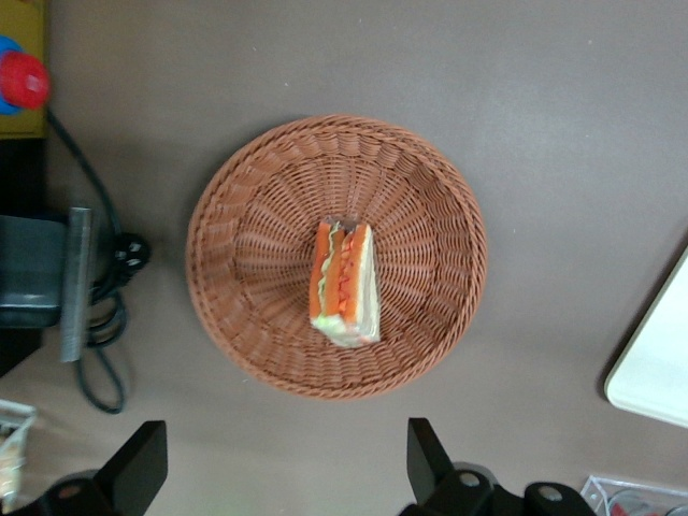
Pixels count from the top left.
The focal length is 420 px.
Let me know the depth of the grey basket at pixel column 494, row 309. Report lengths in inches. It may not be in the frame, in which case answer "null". null
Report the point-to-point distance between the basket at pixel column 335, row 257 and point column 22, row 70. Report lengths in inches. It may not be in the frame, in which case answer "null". 11.0 inches
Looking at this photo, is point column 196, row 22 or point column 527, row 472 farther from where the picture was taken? point column 527, row 472
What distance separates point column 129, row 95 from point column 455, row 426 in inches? 20.7 inches
